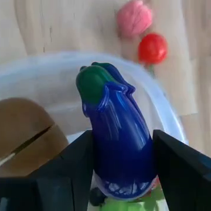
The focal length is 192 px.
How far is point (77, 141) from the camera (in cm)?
9.1
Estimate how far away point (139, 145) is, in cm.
8.8
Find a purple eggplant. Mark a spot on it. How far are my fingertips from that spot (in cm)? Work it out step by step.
Where the fingertips would meet: pixel (126, 139), depth ≈ 10.9 cm
Purple eggplant: pixel (115, 134), depth ≈ 8.8 cm
Forward = object depth - fingertip depth = 8.8 - 10.9 = -2.1 cm
Right of the fingertips ≈ -0.7 cm
Down from the fingertips ≈ -0.6 cm
Straight-line distance = √(forward² + right² + down²) = √((-2.1)² + (-0.7)² + (-0.6)²) = 2.3 cm
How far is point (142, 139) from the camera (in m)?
0.089
